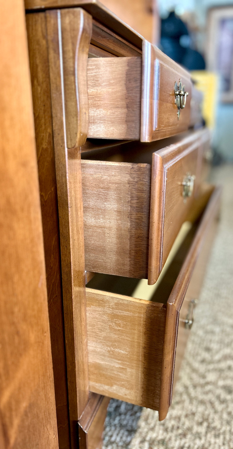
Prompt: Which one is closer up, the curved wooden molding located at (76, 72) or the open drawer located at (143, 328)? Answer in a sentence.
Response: The curved wooden molding is nearer.

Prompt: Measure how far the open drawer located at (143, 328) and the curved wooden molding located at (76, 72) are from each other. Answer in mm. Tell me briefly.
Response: About 450 millimeters.

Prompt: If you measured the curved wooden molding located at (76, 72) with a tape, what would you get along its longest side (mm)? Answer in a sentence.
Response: It's 204 millimeters long.

